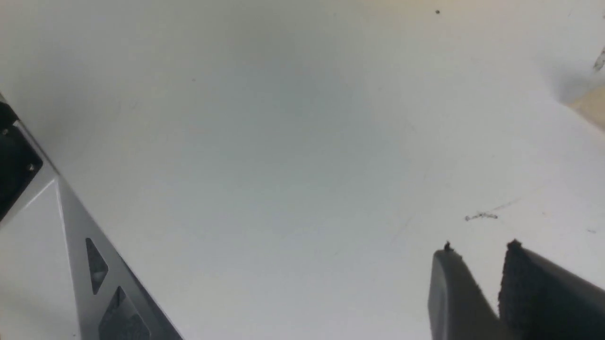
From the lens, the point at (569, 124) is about 8.6 in away.
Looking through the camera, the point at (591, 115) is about 8.5 in away.
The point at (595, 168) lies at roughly 8.3 in from the camera.
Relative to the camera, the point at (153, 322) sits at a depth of 12.0 in.
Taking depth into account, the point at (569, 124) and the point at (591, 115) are 0.4 in apart.
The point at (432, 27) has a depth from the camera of 10.4 in.
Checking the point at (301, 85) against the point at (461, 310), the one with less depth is the point at (461, 310).
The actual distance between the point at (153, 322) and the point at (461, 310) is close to 10.7 in.
